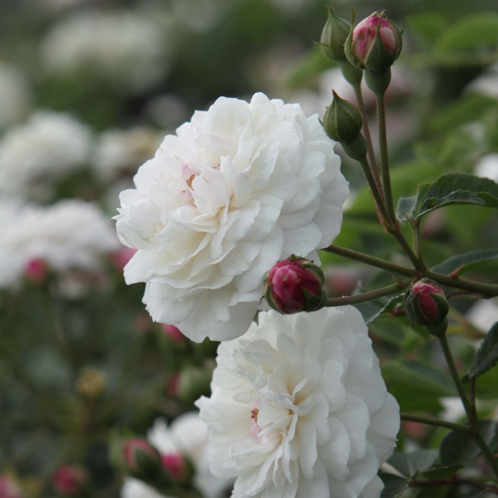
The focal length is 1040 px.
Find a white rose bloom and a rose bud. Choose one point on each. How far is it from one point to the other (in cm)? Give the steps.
White rose bloom: at (229, 212), depth ≈ 23.0 cm
Rose bud: at (346, 127), depth ≈ 22.9 cm
Gap in the image plane ≈ 3.2 cm
Depth gap = 23.0 − 22.9 = 0.1 cm
Straight-line distance = √(gap in the image plane² + depth gap²) = √(3.2² + 0.1²) = 3.2 cm
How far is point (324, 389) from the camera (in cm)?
23.0
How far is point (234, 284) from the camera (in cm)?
22.5
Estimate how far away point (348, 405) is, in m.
0.228
